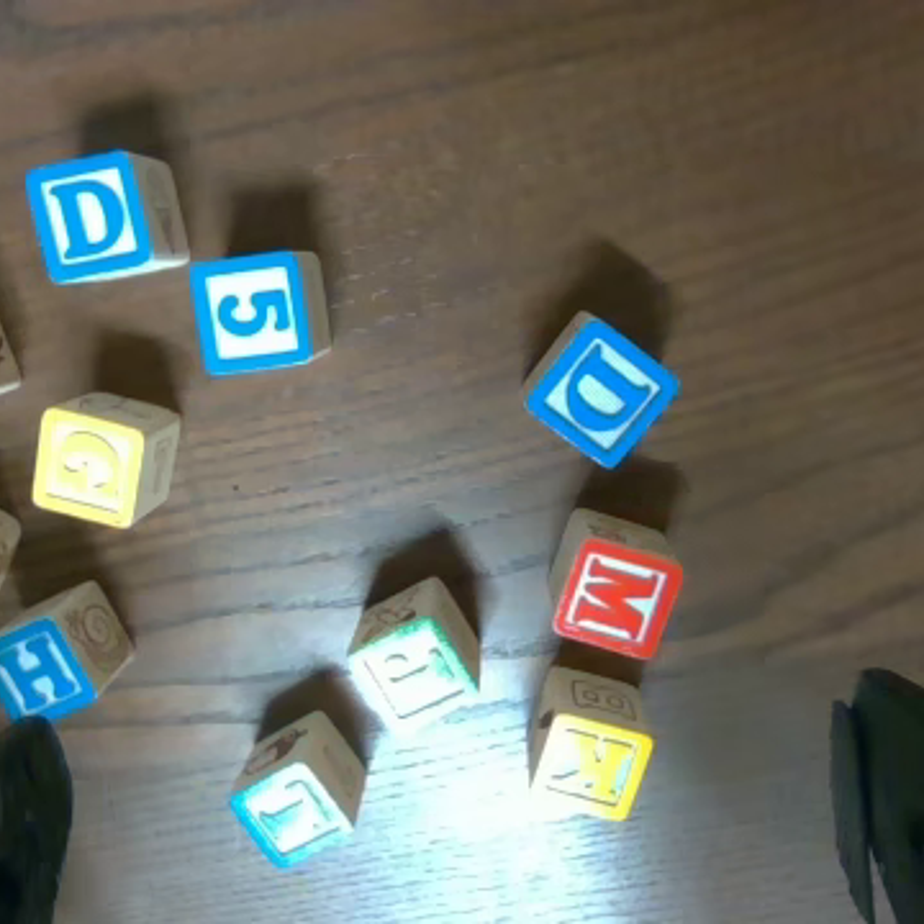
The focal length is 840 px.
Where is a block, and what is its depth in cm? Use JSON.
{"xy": [599, 388], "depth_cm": 22.1}
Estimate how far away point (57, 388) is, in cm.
26.5
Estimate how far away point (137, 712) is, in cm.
28.9
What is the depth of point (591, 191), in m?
0.238
